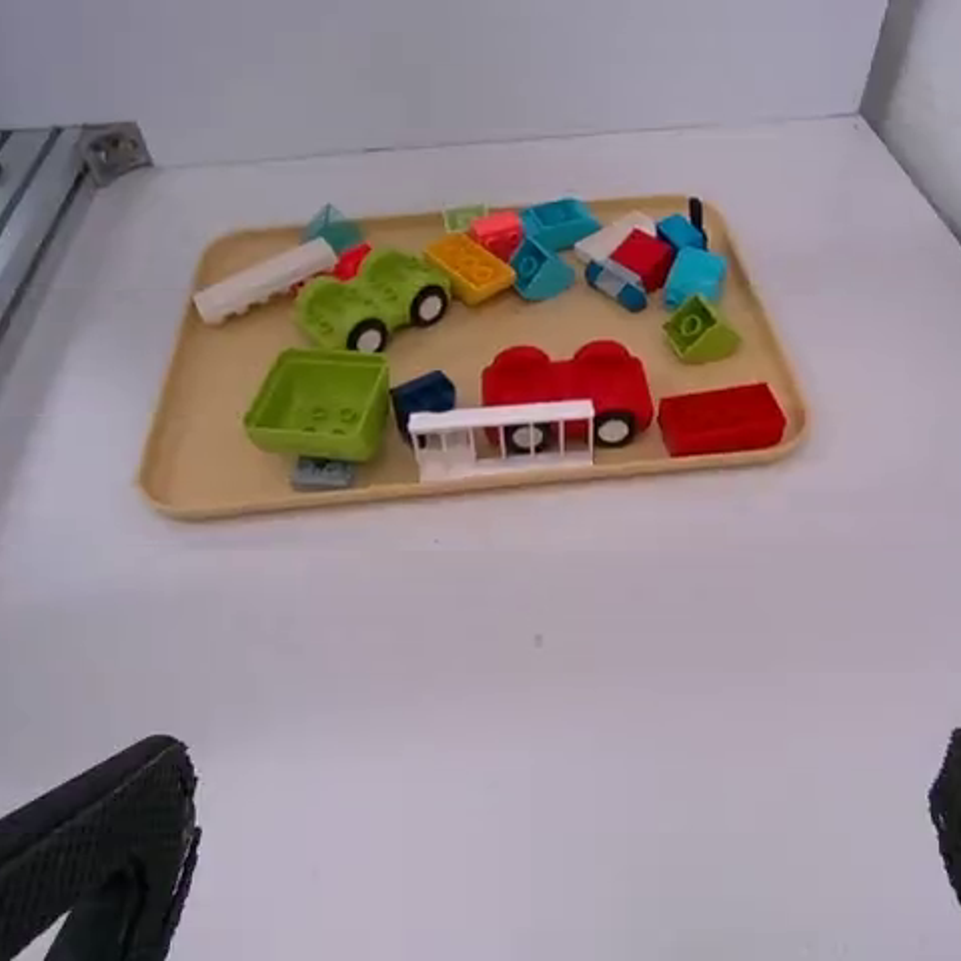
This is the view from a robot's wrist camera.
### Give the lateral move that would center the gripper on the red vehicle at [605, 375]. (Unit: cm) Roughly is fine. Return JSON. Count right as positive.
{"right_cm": 2}

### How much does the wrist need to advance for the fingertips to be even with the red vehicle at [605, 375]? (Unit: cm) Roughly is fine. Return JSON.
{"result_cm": 36}

